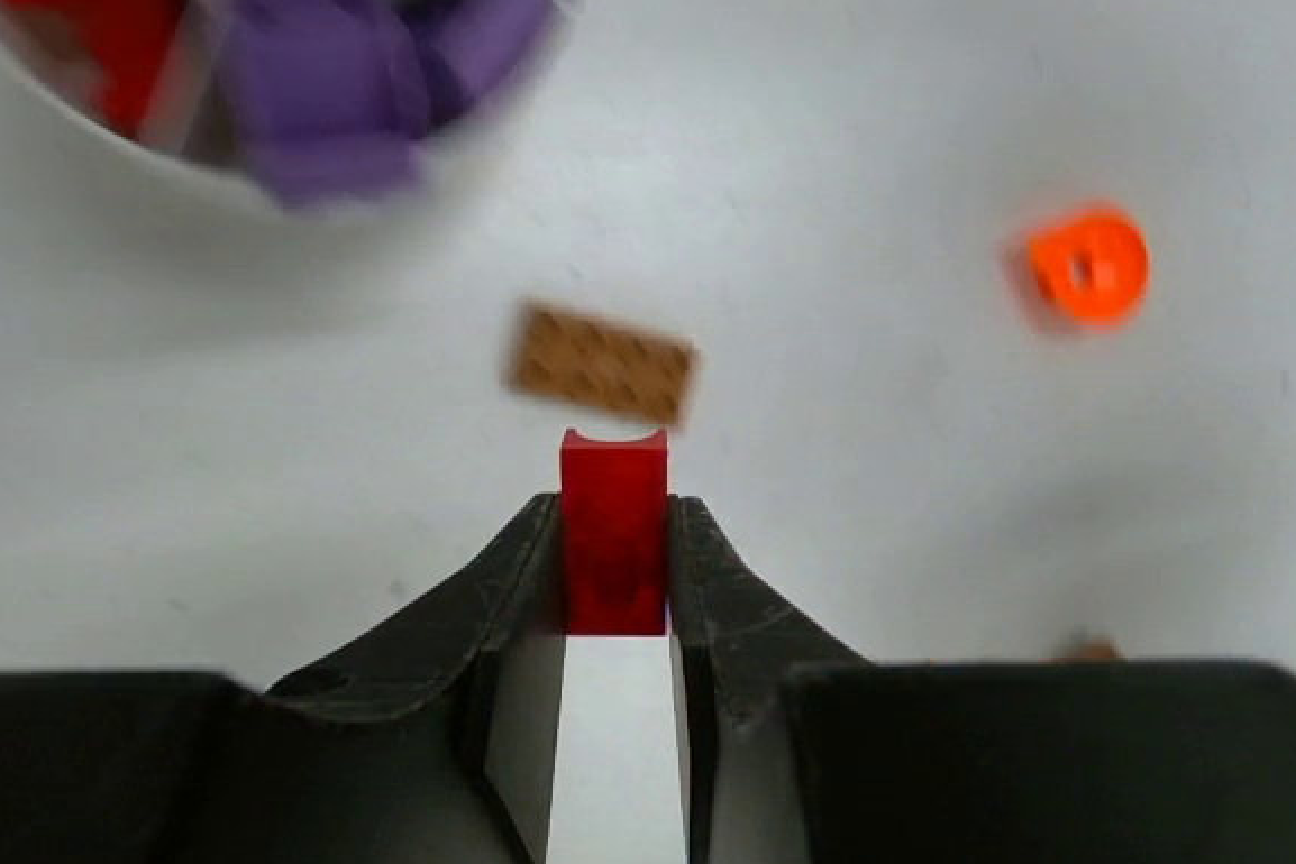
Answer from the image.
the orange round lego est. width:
4.7 cm
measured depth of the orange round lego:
35.3 cm
